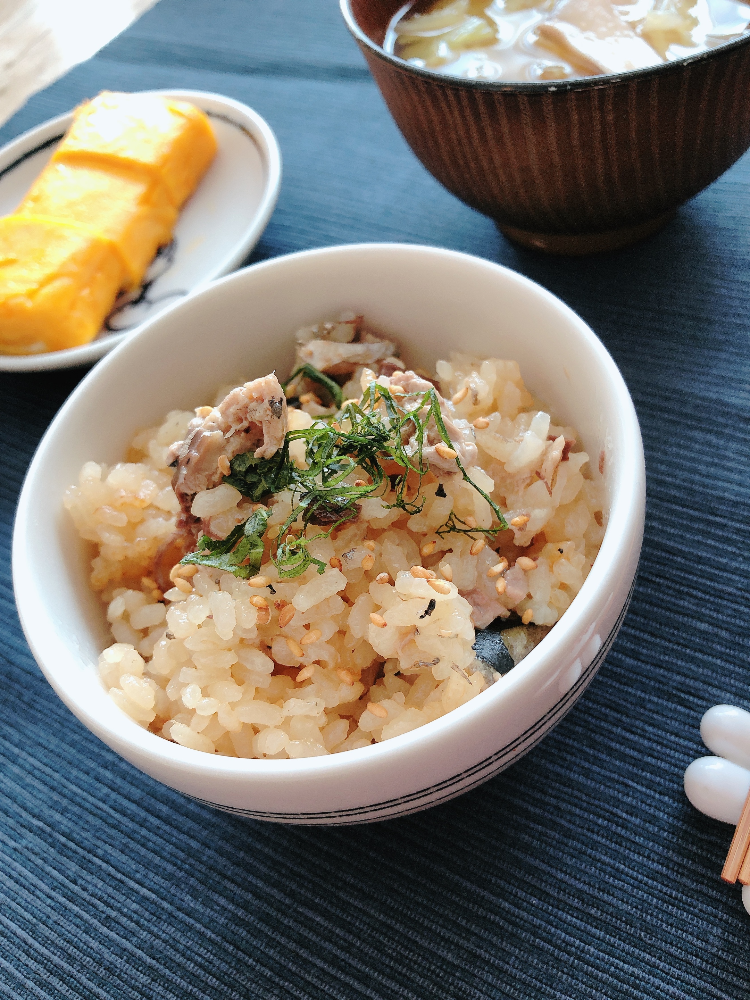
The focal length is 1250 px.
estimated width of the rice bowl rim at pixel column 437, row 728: 11.1 cm
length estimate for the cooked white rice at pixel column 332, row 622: 9.8 cm
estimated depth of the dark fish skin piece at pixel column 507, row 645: 23.0 cm
